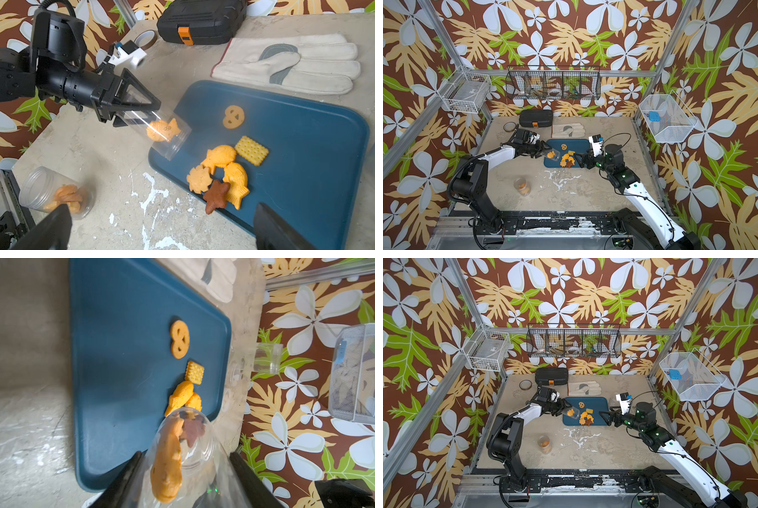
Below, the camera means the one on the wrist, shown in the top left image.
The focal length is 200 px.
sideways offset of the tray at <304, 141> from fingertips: 22 centimetres to the right
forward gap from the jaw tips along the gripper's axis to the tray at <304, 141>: 19 centimetres
